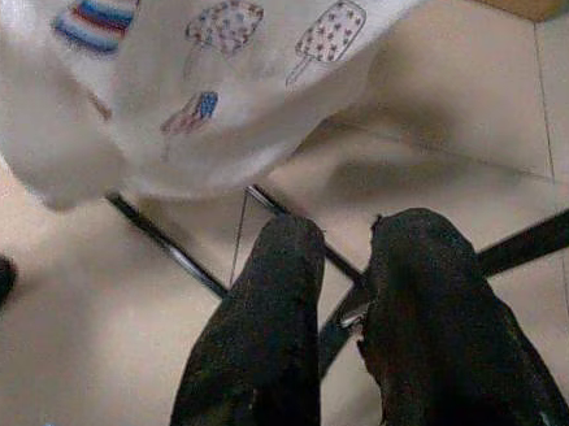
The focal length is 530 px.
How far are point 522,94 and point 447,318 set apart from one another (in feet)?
3.273

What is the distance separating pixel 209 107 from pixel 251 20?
0.086 m

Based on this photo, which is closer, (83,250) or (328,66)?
(328,66)

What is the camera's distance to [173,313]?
2.172ft

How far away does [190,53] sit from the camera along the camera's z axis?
32.3cm

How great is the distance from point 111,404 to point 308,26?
1.640 feet

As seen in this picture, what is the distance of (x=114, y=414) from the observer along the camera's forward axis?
0.615 m

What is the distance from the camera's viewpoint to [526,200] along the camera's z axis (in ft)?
2.809

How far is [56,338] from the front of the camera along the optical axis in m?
0.629

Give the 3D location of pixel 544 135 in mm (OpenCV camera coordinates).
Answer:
(474, -139, 913)

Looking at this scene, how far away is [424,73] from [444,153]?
157 mm

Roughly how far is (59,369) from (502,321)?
2.112 feet

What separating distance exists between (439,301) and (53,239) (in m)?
0.672

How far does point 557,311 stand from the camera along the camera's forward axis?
806 mm

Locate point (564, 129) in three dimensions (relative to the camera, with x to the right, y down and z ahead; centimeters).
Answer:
(52.1, -15.5, 93.2)

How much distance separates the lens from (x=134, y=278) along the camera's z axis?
0.667 metres

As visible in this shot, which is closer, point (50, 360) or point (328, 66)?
point (328, 66)

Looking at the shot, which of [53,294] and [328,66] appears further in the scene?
[53,294]

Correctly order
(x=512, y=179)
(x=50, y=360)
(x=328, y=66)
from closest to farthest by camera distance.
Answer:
(x=328, y=66)
(x=50, y=360)
(x=512, y=179)

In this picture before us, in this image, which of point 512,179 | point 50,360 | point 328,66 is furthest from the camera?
point 512,179

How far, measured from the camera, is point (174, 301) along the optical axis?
66.7 cm

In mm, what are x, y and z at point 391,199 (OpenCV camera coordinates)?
(168, -21, 804)

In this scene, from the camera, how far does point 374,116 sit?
84.9 centimetres
